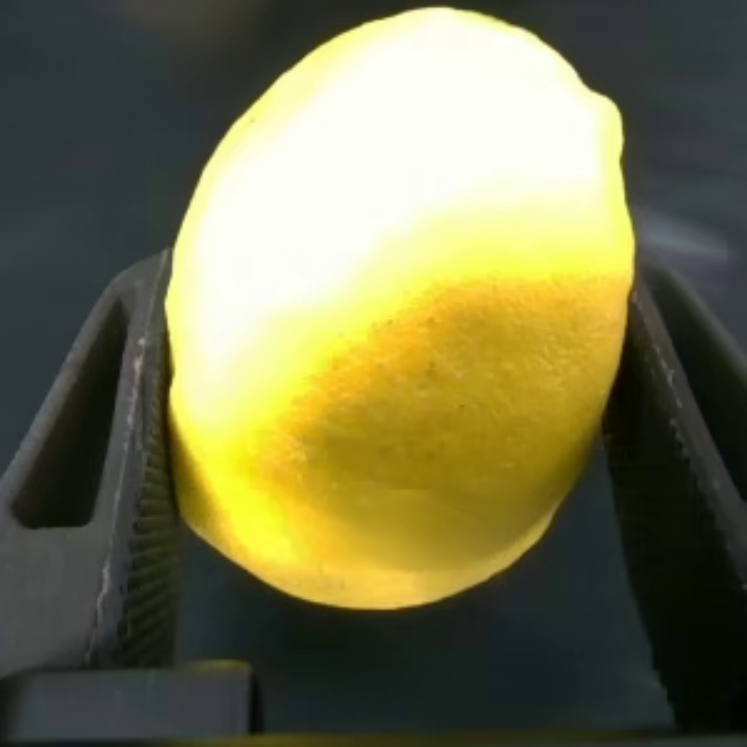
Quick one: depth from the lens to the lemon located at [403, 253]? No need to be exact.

roughly 3 inches

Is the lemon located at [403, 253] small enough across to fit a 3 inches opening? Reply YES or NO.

YES

